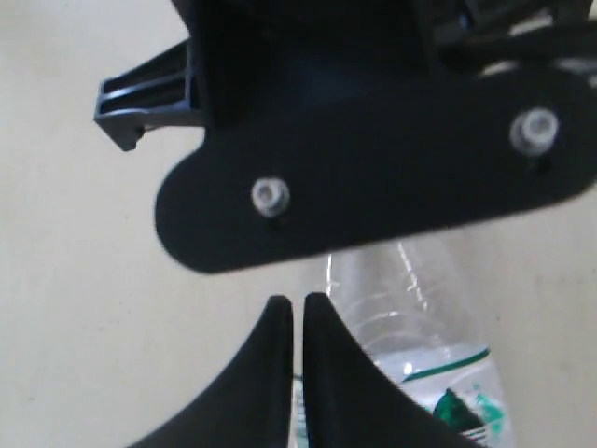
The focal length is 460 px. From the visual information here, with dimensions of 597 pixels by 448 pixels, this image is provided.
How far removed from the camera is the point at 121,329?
0.780 feet

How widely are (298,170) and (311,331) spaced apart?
3.8 centimetres

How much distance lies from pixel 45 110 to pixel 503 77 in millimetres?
284

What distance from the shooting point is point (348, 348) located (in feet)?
0.290

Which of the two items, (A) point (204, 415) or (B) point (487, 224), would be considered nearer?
(A) point (204, 415)

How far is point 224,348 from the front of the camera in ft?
0.737

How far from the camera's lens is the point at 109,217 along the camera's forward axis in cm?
25.5

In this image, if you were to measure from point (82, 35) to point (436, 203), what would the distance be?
0.286 metres

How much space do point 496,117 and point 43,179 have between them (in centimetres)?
26.9

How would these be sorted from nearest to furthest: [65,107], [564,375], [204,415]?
[204,415] < [564,375] < [65,107]

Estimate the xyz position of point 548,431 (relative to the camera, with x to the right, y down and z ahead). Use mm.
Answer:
(104, 94, 192)

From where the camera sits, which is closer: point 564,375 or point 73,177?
point 564,375

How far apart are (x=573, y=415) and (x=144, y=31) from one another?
0.294 m

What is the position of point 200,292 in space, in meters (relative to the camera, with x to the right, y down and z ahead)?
(-0.049, 0.044, 0.234)

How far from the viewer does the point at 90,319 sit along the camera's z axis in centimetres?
24.2

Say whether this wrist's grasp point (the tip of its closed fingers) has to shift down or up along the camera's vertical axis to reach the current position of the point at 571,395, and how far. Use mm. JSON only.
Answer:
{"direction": "down", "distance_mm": 47}

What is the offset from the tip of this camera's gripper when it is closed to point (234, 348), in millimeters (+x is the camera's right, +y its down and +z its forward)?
(-30, 38, 104)

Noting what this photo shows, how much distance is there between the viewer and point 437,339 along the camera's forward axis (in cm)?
20.4

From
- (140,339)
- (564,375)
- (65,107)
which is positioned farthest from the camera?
(65,107)

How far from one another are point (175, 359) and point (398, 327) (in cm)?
11.0

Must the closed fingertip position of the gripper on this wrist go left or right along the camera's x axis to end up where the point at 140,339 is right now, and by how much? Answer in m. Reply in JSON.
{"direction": "left", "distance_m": 0.079}

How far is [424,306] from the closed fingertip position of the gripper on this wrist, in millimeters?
109

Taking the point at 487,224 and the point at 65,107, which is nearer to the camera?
the point at 487,224

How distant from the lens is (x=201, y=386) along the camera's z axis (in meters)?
0.223

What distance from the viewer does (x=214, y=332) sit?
0.228 meters

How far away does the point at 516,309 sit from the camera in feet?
0.669

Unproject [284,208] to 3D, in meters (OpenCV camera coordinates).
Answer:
(-0.002, 0.001, 0.074)
